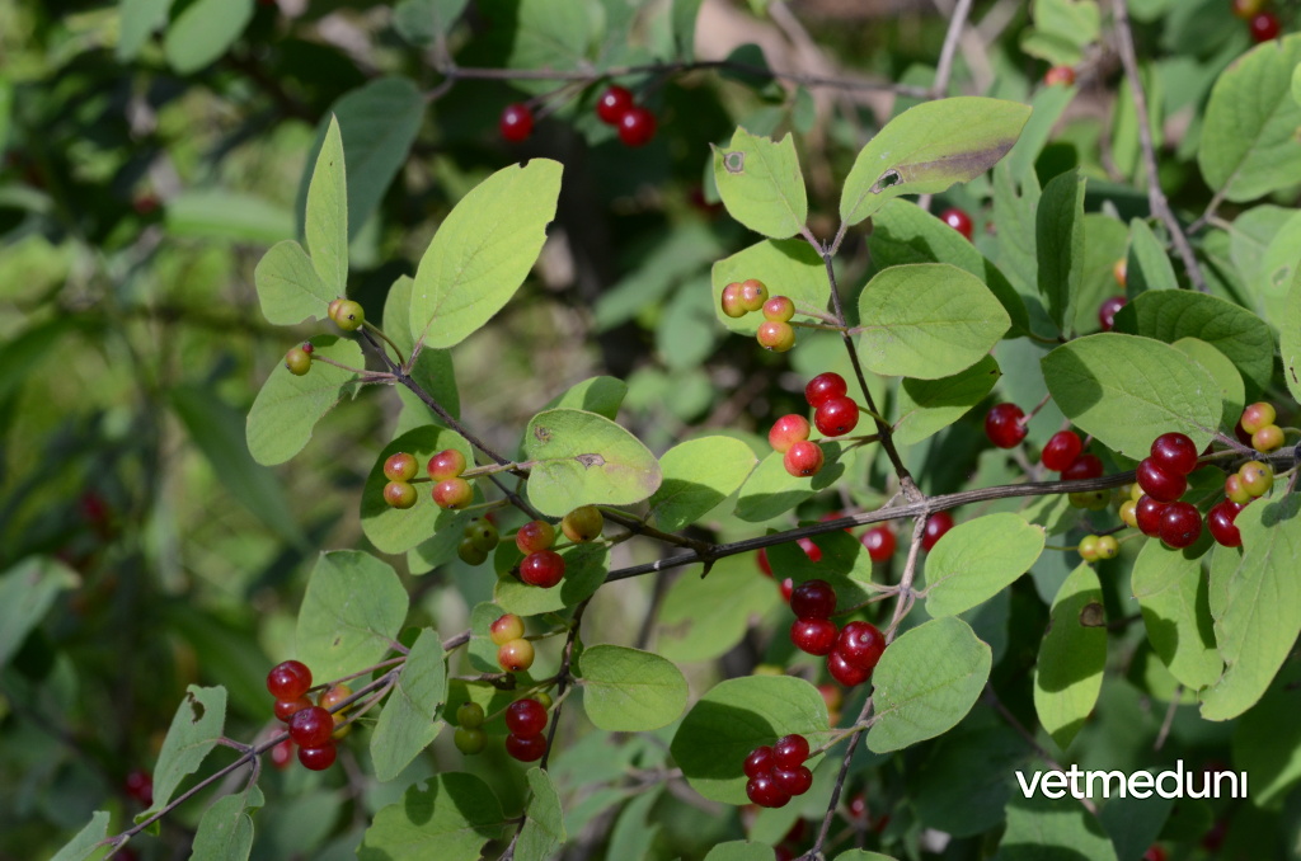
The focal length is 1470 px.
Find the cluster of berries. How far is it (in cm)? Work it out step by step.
Pixel: (308, 714)
Opposite edges: (289, 660), (325, 767)
Apparent size = sqrt((325 - 289)**2 + (767 - 660)**2) = 113 px
Physical size ~ 2.1 cm
Distance from the camera = focal length * physical size / apparent size = 1470 * 2.1 / 113 = 27.3 cm
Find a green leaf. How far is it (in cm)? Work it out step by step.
Pixel: (930, 151)
Opposite edges: (841, 196), (1027, 106)
Apparent size = sqrt((1027 - 841)**2 + (196 - 106)**2) = 207 px
Physical size ~ 3.6 cm
Distance from the camera = focal length * physical size / apparent size = 1470 * 3.6 / 207 = 25.6 cm
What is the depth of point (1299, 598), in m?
0.241
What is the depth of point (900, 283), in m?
0.251
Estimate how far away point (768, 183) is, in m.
0.266
